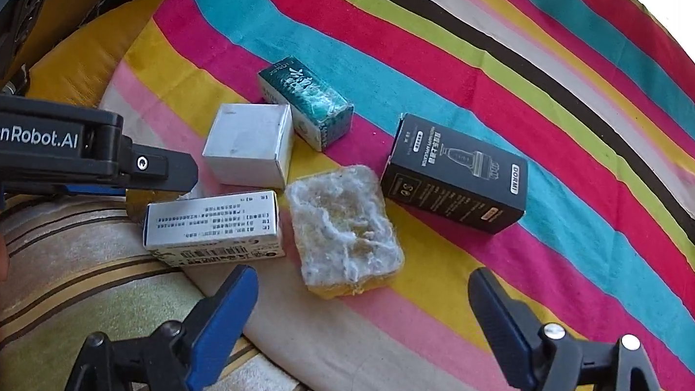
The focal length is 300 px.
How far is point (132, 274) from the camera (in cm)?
11.7
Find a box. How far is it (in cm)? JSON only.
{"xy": [441, 171], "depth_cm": 15.3}
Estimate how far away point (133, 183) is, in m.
0.097
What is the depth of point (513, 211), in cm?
15.1
